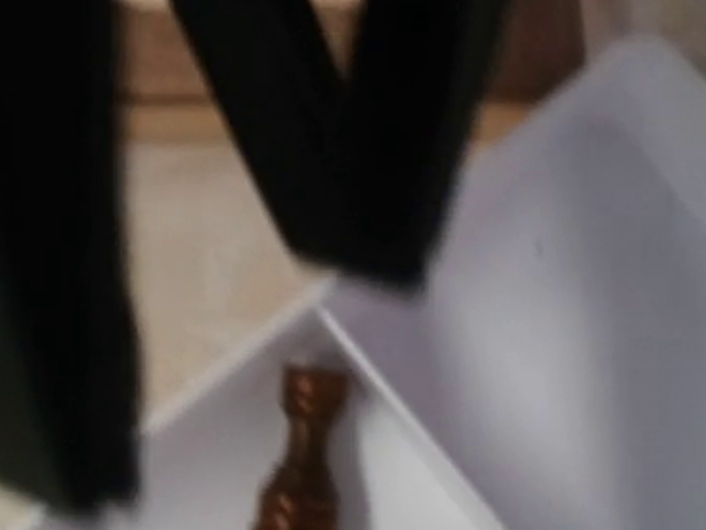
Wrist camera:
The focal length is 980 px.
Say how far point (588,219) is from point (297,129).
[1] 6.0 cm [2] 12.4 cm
[2] 12.4 cm

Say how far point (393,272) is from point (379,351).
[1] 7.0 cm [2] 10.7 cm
[2] 10.7 cm

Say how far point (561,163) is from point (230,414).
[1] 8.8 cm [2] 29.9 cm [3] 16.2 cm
[1] 8.8 cm

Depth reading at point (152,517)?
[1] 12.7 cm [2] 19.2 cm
[2] 19.2 cm

